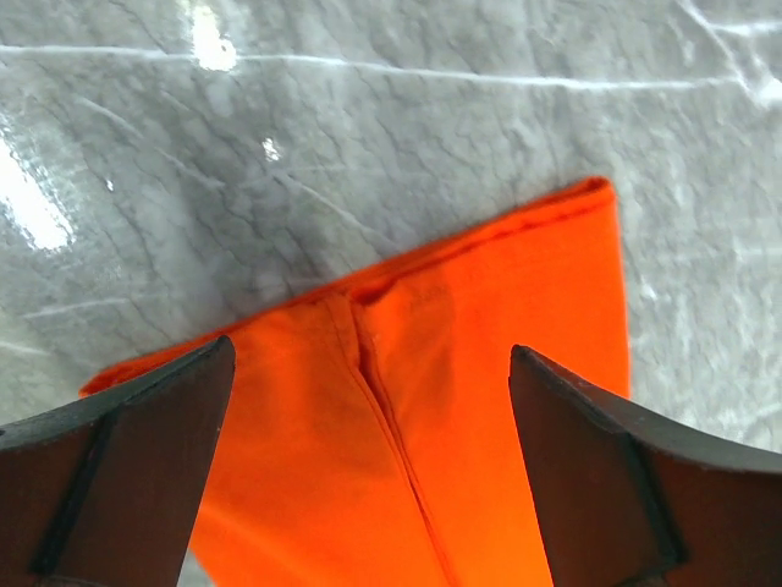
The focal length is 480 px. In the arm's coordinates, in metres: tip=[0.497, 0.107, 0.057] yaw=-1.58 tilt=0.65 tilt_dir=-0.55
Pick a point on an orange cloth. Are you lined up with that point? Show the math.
Orange cloth: pixel (368, 467)
Going straight down, the gripper lands at: (339, 313)
Gap right in the image ~ 0.012 m
Gap up in the image ~ -0.076 m
Image right, in the arm's axes = (cos(yaw), sin(yaw)) = (cos(-1.58), sin(-1.58)) = (-0.009, -1.000)
Image up, in the arm's axes = (-sin(yaw), cos(yaw)) = (1.000, -0.009)
Move = gap right * image right + gap up * image up = 0.012 * (-0.009, -1.000) + (-0.076) * (1.000, -0.009) = (-0.076, -0.011) m
New position = tip + move = (0.497, 0.107) + (-0.076, -0.011) = (0.421, 0.096) m
Length of the move = sqrt((-0.076)**2 + (-0.011)**2) = 0.077 m
Lined up (within 0.02 m)? 0.077 >= 0.02, so no
